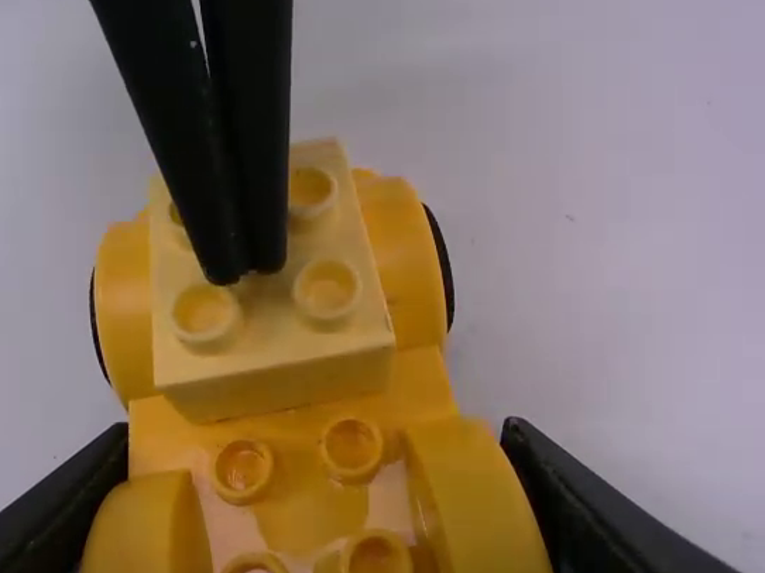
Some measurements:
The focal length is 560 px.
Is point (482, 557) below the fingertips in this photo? Yes.
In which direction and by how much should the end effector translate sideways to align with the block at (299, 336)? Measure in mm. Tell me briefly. Looks like 3 mm to the left.
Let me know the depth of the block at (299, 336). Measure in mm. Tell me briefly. Around 75 mm.
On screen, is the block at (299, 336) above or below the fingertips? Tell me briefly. In the shot, the block at (299, 336) is above the fingertips.
